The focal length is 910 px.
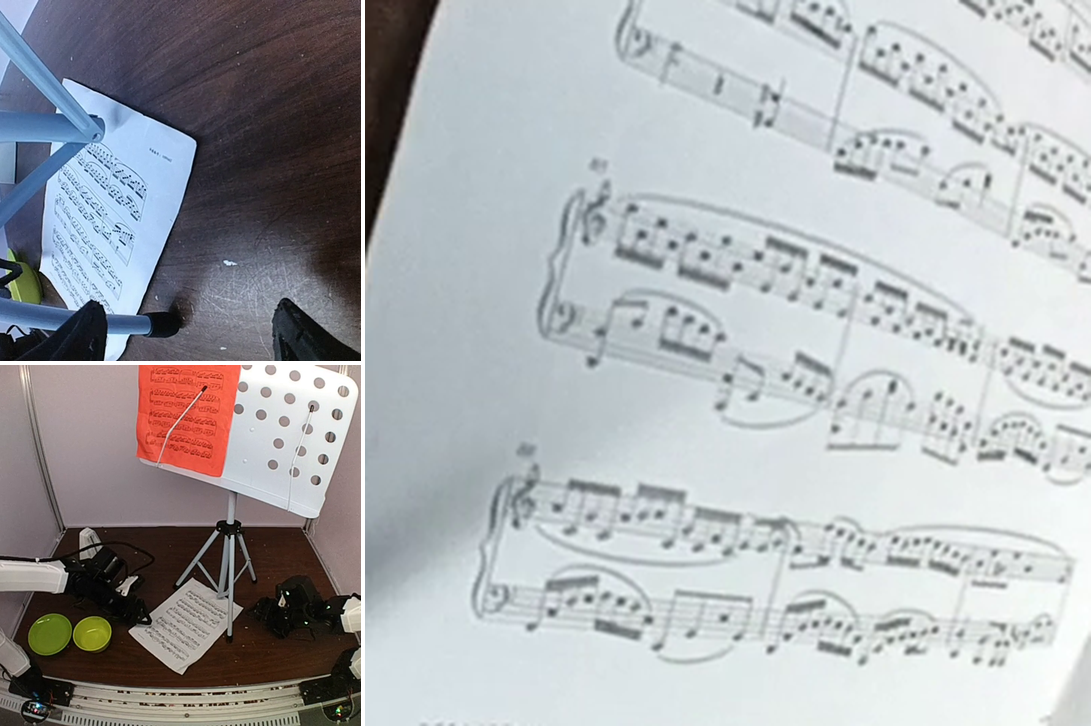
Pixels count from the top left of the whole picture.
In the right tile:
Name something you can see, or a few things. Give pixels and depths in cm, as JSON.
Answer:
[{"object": "white music sheet", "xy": [816, 244], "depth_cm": 16.6}]

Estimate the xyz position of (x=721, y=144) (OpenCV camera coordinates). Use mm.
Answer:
(-1, -37, 153)

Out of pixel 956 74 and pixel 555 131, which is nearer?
pixel 555 131

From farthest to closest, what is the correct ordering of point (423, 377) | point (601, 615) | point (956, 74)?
point (956, 74), point (601, 615), point (423, 377)

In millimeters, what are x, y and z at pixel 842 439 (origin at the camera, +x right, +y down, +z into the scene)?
(22, 15, 175)

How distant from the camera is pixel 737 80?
0.153m

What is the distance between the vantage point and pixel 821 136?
16.4cm

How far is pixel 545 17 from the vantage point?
5.27 inches

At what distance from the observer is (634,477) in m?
0.152

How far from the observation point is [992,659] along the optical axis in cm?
21.0

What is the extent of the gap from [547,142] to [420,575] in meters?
0.070

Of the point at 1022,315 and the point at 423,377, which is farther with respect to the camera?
the point at 1022,315

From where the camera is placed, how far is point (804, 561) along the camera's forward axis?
0.571 feet

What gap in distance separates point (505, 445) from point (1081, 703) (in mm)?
188

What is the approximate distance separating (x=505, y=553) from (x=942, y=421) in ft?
0.317

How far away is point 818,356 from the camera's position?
170 millimetres

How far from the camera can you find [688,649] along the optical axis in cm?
16.2
